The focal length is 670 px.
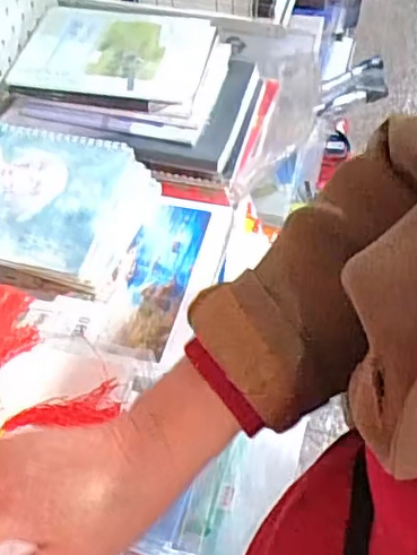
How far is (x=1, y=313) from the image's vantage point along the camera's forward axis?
0.526m

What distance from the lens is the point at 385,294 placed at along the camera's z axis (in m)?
0.240

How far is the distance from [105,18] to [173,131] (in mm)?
189

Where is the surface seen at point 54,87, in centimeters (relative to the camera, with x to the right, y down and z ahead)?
(-16.8, -20.7, 71.6)

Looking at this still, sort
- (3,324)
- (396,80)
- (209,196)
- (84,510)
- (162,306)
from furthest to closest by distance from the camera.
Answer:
1. (396,80)
2. (209,196)
3. (162,306)
4. (3,324)
5. (84,510)

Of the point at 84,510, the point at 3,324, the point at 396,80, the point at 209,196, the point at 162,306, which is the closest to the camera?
the point at 84,510

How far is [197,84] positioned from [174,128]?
0.056m

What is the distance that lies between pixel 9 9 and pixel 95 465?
58.5 cm

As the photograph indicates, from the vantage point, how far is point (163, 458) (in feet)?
1.134

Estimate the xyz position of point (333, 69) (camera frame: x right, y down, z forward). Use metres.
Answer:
(0.342, -0.566, 1.790)

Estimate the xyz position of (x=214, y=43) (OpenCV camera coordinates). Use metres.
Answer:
(0.006, -0.269, 0.755)

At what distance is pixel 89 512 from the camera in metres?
0.329

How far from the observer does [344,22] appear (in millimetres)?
1268

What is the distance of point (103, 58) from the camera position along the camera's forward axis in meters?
0.732

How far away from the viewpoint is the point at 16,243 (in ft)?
1.906

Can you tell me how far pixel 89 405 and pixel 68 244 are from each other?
6.14 inches

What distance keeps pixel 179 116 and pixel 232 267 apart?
10.42 inches

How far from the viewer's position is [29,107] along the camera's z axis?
2.409 feet

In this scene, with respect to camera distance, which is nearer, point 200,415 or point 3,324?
point 200,415

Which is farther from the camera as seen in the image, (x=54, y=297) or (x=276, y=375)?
(x=54, y=297)

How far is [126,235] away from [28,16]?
32.4cm

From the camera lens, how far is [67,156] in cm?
63.1
